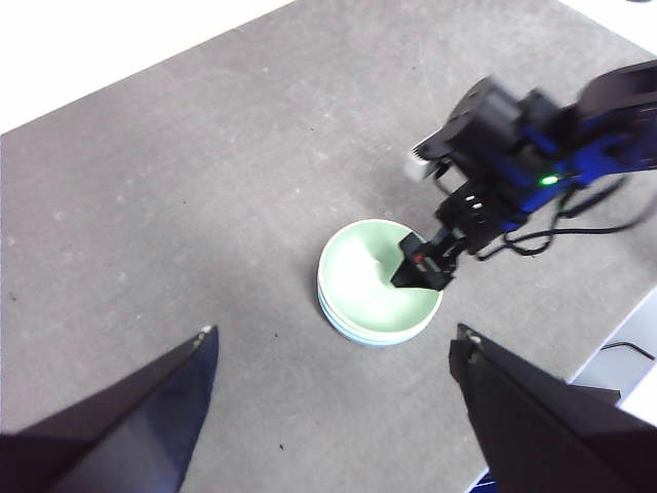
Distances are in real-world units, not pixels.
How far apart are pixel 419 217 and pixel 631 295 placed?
0.936 feet

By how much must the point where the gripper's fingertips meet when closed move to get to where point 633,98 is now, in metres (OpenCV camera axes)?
(0.199, -0.127, 0.180)

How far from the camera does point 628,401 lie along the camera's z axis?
0.523m

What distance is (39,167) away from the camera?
2.252ft

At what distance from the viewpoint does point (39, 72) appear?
68.6 centimetres

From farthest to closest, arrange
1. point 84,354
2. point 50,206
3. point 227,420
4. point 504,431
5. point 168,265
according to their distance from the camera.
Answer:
1. point 50,206
2. point 168,265
3. point 84,354
4. point 227,420
5. point 504,431

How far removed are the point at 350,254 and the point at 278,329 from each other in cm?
12.7

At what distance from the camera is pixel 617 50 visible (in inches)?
34.33

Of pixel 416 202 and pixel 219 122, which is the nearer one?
pixel 416 202

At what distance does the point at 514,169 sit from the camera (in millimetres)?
370

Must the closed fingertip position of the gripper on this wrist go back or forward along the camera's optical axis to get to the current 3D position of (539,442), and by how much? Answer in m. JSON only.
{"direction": "back", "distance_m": 0.045}

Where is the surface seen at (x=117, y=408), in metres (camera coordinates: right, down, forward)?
(-0.040, 0.029, 0.085)

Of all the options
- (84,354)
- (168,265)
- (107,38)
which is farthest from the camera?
(107,38)

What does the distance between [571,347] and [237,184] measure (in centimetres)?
48.9

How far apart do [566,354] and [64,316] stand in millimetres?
599

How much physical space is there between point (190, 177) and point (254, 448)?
0.391 m

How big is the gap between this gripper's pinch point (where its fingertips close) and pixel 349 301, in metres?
0.424

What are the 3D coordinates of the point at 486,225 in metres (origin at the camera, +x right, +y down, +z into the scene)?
(0.133, -0.019, 0.415)

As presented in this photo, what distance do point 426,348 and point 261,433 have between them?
0.687ft

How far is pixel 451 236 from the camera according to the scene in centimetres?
45.0

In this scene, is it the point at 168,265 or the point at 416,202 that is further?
the point at 416,202

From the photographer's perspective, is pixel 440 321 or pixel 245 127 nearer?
pixel 440 321

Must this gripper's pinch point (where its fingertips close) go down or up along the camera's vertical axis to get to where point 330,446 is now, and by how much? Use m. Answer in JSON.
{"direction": "down", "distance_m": 0.182}

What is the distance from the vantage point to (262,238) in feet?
2.072

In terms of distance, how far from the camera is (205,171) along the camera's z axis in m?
0.692

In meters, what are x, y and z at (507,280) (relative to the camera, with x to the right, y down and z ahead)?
(0.222, 0.044, 0.604)

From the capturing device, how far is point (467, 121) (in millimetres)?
368
